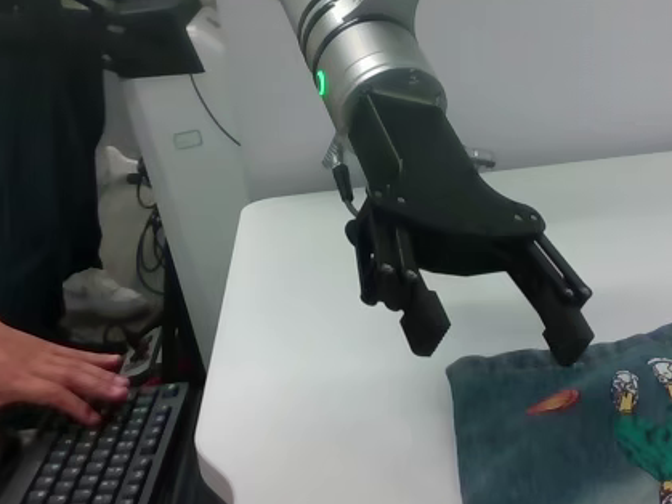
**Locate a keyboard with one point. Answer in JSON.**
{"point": [68, 498]}

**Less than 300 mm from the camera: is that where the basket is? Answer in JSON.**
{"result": null}

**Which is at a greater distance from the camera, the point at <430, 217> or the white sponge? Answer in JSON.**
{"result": null}

